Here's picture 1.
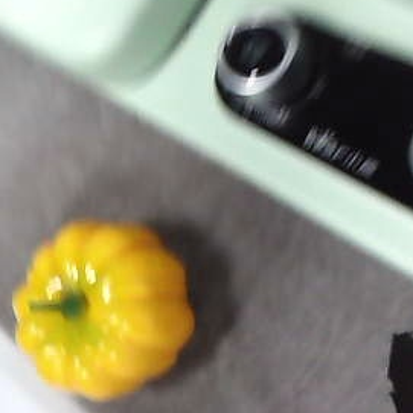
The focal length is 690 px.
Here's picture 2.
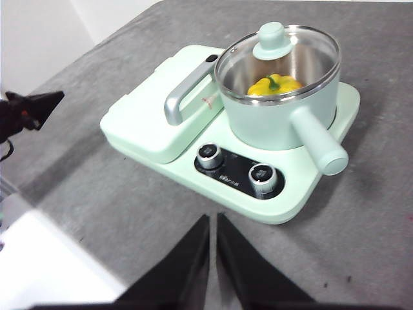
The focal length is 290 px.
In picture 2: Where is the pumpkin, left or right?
right
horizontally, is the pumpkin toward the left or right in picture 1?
left
